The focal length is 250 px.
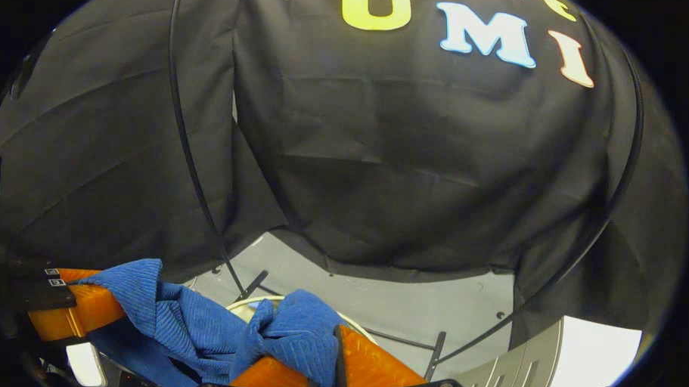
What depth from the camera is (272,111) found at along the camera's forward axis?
900mm

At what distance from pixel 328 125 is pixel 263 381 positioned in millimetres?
897

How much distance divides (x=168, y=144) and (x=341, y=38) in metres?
0.768

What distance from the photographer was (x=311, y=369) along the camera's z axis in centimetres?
7.9

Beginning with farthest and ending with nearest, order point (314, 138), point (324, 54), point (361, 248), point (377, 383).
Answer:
point (361, 248)
point (314, 138)
point (324, 54)
point (377, 383)

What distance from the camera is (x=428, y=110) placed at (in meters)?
0.757

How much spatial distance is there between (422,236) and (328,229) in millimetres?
439

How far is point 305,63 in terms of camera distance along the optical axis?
0.768 metres

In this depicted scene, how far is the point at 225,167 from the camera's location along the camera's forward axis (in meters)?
1.003

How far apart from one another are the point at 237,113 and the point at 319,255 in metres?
0.880

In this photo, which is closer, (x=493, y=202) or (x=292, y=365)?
(x=292, y=365)

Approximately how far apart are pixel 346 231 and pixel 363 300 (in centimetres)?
37.2

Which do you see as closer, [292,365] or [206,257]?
[292,365]

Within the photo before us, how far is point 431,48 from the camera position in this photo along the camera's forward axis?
639mm

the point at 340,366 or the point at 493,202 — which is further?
the point at 493,202

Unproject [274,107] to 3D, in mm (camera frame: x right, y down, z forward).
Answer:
(-270, -397, 891)

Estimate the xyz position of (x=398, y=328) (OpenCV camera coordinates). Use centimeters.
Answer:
(24.4, 63.6, 85.8)

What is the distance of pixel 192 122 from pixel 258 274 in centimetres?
87.5

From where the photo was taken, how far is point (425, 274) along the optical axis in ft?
3.563

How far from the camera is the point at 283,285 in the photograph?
3.460 feet

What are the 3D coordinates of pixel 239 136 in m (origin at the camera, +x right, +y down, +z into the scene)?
(-0.460, -0.300, 0.984)

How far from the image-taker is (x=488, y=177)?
0.809 m

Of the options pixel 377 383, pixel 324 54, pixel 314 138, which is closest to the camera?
pixel 377 383
